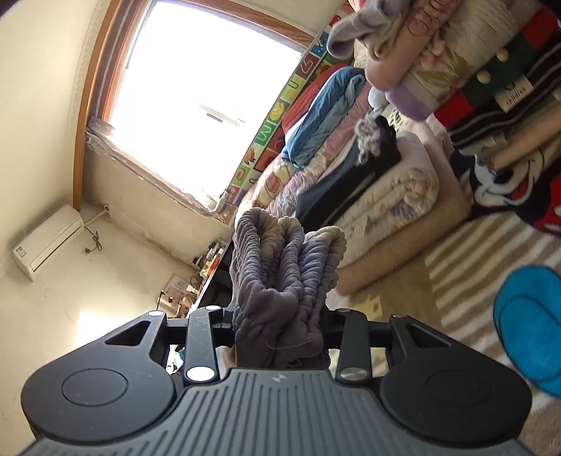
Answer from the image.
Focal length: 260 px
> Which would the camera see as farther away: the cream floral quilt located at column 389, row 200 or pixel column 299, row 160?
pixel column 299, row 160
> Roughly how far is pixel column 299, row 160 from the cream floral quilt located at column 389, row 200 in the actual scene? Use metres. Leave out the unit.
0.98
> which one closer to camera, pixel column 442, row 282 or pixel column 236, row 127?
pixel column 442, row 282
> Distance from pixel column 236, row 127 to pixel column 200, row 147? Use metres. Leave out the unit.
0.33
